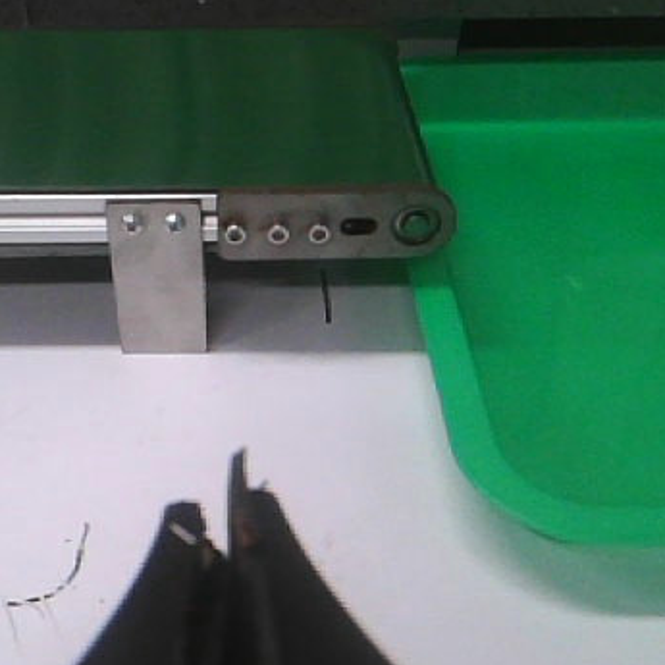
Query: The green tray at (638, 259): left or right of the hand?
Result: right
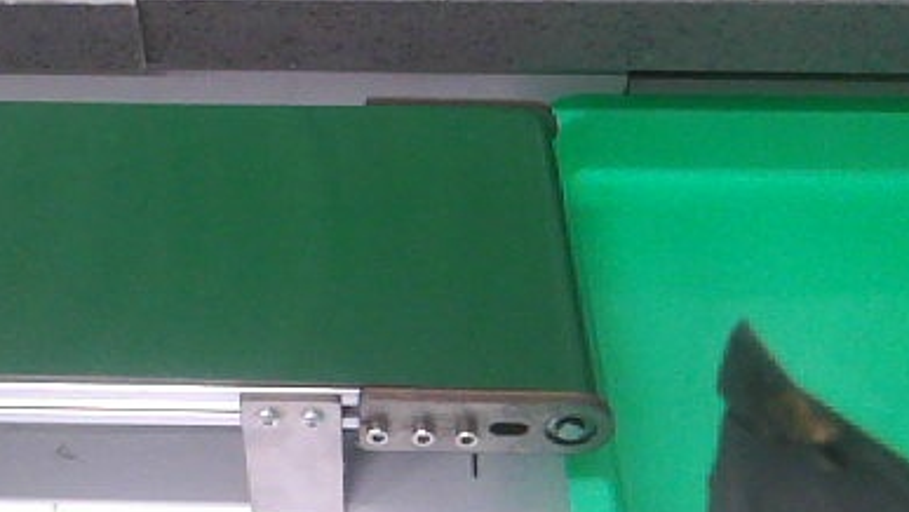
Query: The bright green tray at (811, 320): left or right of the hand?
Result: right
